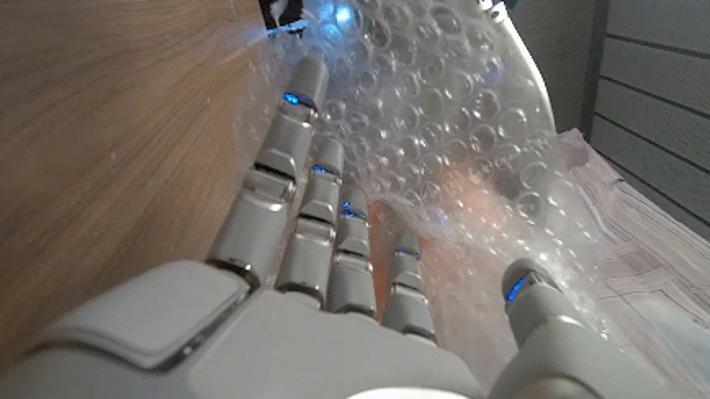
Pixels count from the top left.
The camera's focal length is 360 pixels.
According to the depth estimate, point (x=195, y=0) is 46.8 cm from the camera.
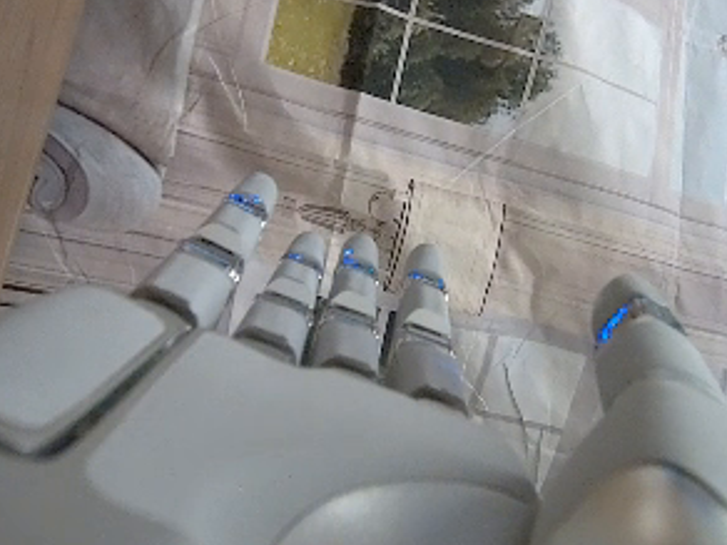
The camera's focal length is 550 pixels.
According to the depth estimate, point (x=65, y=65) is 45.3 cm from the camera.
